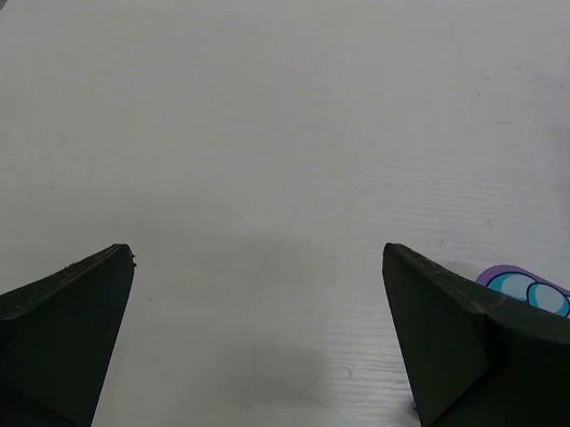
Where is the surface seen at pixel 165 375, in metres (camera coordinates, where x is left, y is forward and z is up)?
(0.056, 0.198, -0.077)

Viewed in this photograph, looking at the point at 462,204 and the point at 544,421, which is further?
the point at 462,204

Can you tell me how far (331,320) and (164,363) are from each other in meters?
0.09

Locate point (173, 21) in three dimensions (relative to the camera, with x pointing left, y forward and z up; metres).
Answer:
(0.091, 0.335, 0.156)

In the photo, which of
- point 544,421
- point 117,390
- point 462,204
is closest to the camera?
point 544,421

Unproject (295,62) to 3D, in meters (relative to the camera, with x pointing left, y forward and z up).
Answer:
(-0.008, 0.316, 0.114)

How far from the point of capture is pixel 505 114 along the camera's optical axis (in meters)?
0.30

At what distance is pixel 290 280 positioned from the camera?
226 millimetres

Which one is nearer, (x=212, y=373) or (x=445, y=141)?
(x=212, y=373)

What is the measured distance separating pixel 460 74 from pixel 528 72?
0.176 feet

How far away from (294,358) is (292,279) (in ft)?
0.13

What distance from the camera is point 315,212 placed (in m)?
0.25

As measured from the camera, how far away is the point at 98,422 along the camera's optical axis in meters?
0.19

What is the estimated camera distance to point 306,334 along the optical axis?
21.2cm

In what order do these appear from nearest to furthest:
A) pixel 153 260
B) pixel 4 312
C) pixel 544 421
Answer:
pixel 544 421 < pixel 4 312 < pixel 153 260

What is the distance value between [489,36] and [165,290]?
1.046ft

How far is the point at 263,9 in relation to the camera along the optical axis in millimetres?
349

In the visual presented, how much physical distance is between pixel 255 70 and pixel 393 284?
0.22m

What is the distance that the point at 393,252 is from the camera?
0.14 m

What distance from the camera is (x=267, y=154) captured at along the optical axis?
269 millimetres

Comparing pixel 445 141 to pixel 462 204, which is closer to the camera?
pixel 462 204

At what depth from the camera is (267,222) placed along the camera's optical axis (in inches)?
9.59

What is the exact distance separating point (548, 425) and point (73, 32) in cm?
37.4
